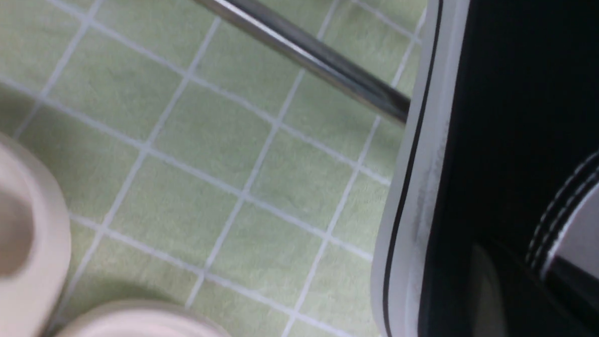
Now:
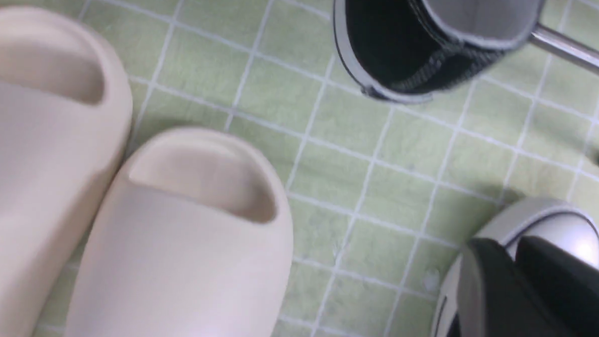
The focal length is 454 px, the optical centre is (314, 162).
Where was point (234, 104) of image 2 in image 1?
[208, 263]
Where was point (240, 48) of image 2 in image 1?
[228, 190]
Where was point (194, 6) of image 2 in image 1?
[177, 133]
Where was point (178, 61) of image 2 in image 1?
[142, 200]
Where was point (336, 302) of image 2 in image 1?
out of view
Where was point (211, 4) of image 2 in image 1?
[200, 132]
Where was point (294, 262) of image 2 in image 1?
out of view
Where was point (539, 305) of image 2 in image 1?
on the gripper
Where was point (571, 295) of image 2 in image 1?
on the gripper
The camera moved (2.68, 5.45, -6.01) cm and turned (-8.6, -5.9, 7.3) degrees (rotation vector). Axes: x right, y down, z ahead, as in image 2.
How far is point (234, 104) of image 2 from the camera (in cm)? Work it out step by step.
In image 1: (208, 263)
Lens distortion: small
Without the rotation = (208, 263) rotated by (8.6, 5.9, -7.3) degrees = (267, 201)
Shift in y = 201 - 104 = 97 px
Pixels from centre = 201 - 162 = 39 px
Depth = (focal length * move down - pixels from centre * move ahead) / shift = (454 * 5.45 - 39 * (-6.01)) / 97 = (2474.3 - (-234.39)) / 97 = 2708.69 / 97 = 27.9 cm
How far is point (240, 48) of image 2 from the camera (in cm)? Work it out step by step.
In image 1: (228, 190)
Lens distortion: small
Without the rotation = (228, 190) rotated by (8.6, 5.9, -7.3) degrees = (275, 130)
Shift in y = 130 - 48 = 82 px
Pixels from centre = 130 - 162 = -32 px
Depth = (focal length * move down - pixels from centre * move ahead) / shift = (454 * 5.45 - (-32) * (-6.01)) / 82 = (2474.3 - 192.32) / 82 = 2281.98 / 82 = 27.8 cm
